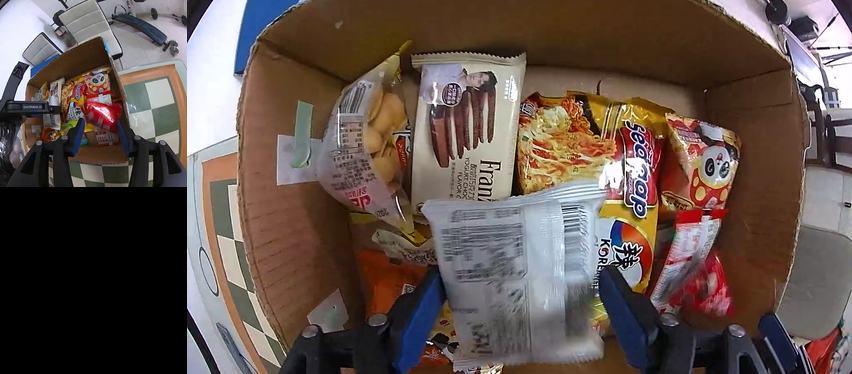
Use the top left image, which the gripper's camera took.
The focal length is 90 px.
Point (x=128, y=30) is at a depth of 52.0 inches.
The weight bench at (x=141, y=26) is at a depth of 39.8 inches.
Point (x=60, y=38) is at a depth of 62.1 inches.
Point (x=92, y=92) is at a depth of 9.5 inches.
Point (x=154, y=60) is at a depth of 38.2 inches.
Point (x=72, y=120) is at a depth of 9.7 inches.
